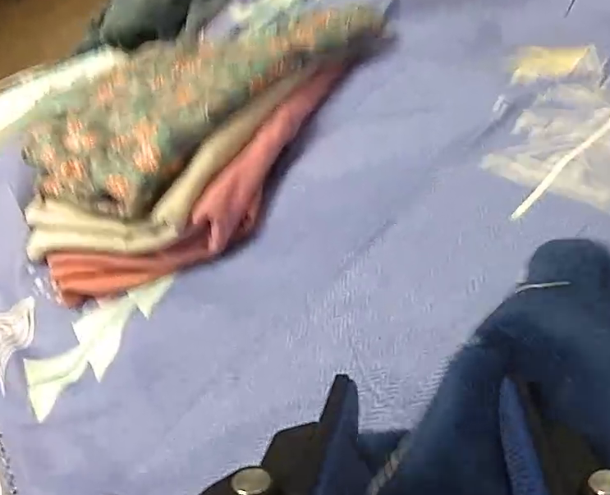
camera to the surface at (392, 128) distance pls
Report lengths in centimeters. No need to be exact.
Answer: About 31 centimeters.
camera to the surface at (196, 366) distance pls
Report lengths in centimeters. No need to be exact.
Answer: Its depth is about 23 centimeters.
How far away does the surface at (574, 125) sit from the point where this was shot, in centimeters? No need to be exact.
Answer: Estimated at 26 centimeters.
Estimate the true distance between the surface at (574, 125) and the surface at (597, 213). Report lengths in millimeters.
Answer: Just about 89 millimeters.
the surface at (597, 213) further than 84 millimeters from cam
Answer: Yes
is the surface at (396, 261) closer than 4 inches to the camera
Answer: No
